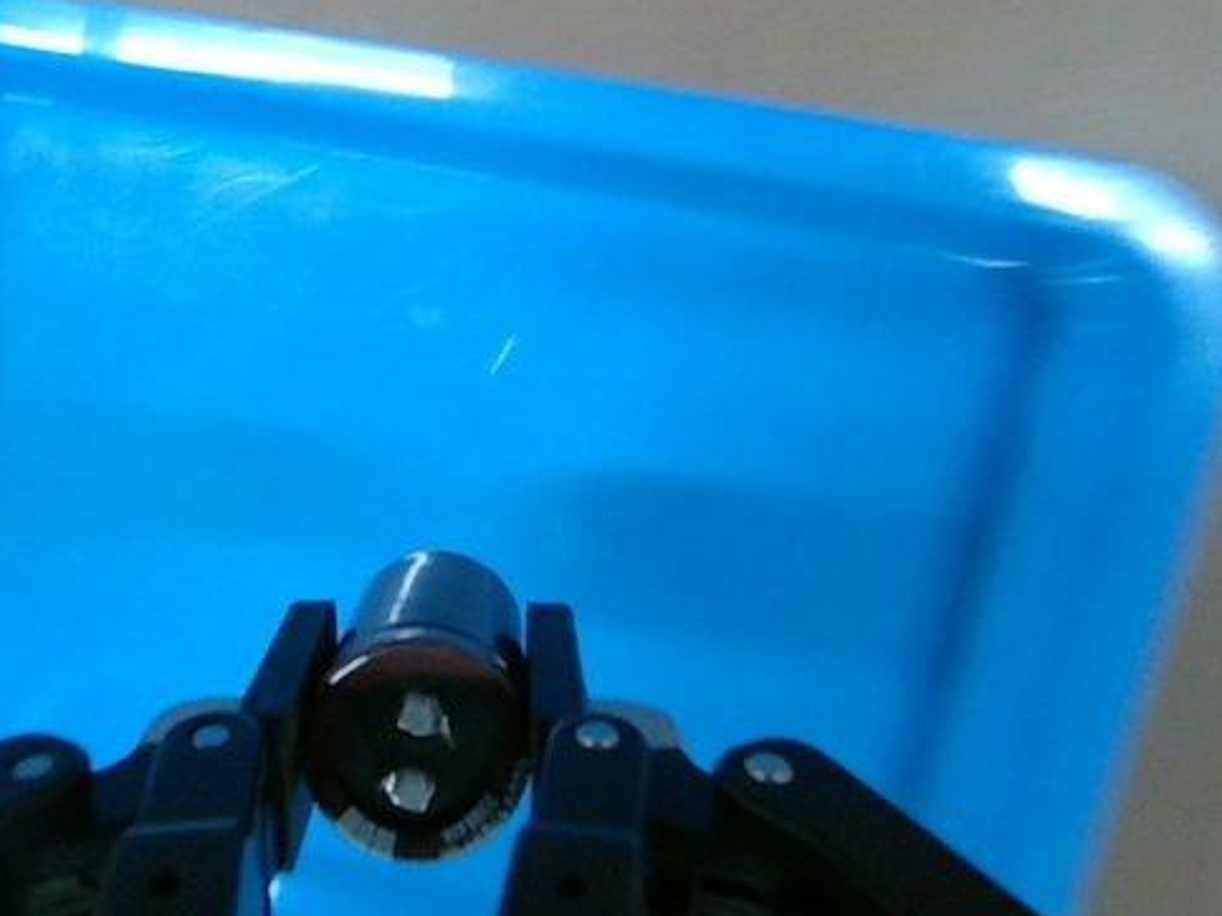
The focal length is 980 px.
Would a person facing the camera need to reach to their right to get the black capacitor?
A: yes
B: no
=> A
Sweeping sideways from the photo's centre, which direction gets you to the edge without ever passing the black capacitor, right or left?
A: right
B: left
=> A
